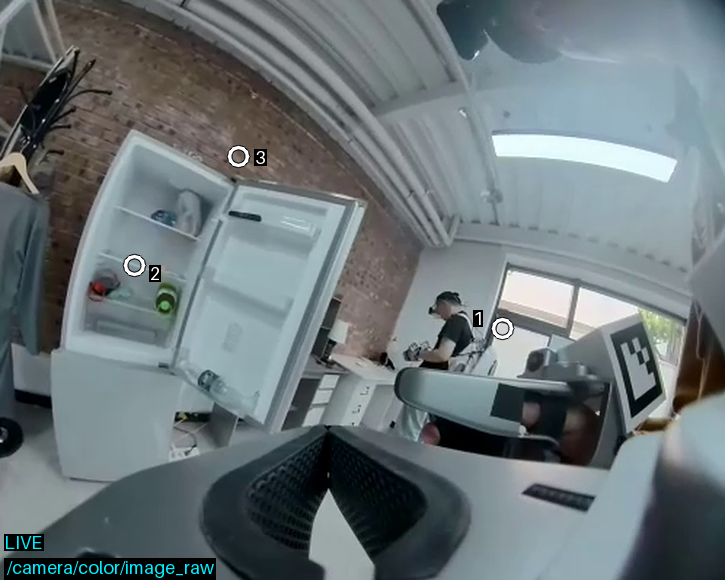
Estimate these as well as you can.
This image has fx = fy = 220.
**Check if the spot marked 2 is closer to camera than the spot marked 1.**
yes

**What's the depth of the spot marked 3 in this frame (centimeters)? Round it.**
118 cm

